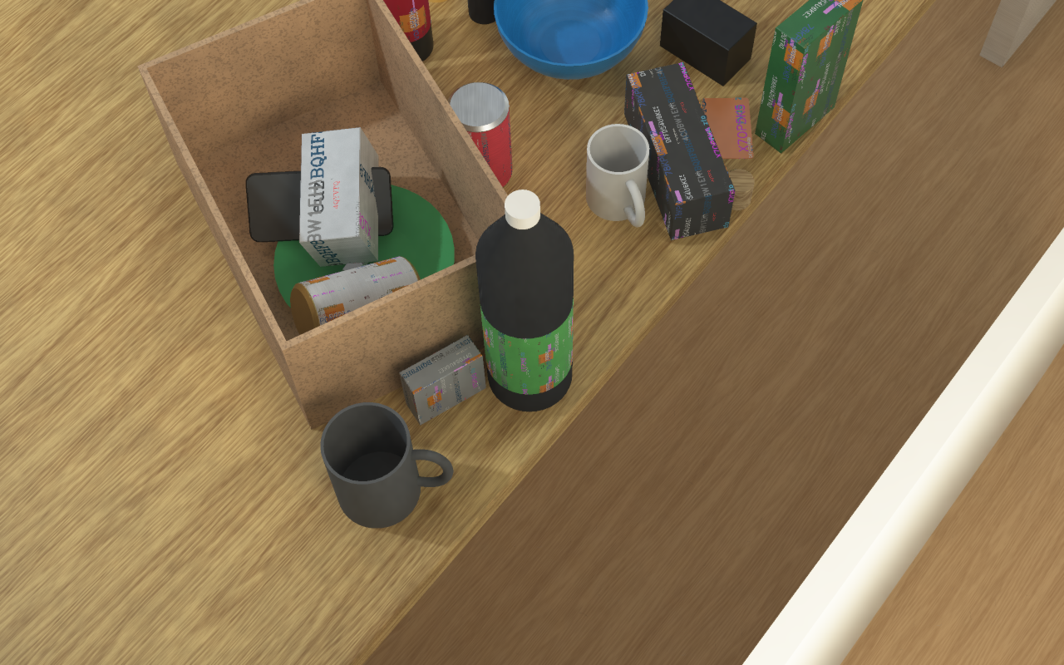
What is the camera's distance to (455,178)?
1509 mm

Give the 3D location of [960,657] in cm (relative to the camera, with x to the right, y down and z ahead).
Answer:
(68.2, 51.8, 224.1)

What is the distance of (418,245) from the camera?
5.013 ft

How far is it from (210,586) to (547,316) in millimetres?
422

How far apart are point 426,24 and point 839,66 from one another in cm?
47.0

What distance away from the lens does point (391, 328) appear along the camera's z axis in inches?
53.12

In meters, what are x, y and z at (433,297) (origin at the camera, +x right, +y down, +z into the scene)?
(-0.094, -0.034, 1.341)

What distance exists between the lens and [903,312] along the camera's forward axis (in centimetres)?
254.8

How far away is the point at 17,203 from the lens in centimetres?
157.7

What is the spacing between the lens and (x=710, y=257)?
154.3 cm

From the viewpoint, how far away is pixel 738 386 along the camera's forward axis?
2.482 meters

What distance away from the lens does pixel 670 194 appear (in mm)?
1486

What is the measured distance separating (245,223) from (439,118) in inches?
10.32

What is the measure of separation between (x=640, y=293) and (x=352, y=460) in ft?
1.163

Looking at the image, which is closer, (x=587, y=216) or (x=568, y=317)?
(x=568, y=317)

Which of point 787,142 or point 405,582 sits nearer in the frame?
point 405,582

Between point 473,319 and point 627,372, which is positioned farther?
point 627,372
